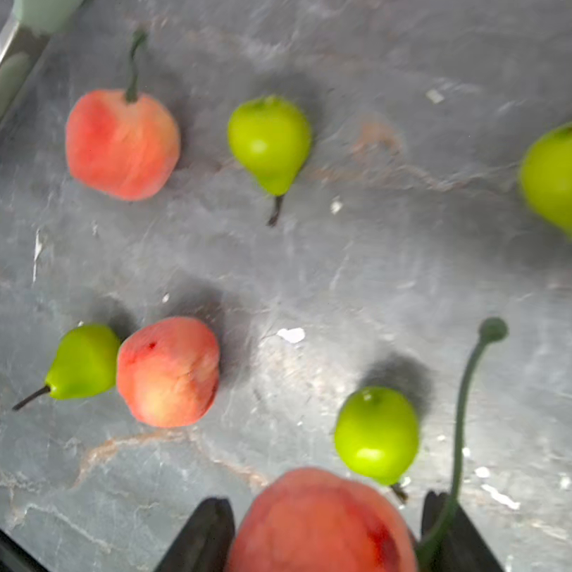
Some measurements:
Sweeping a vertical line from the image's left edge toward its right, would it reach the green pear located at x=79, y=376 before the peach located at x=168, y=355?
Yes.
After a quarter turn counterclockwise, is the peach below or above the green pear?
Above.
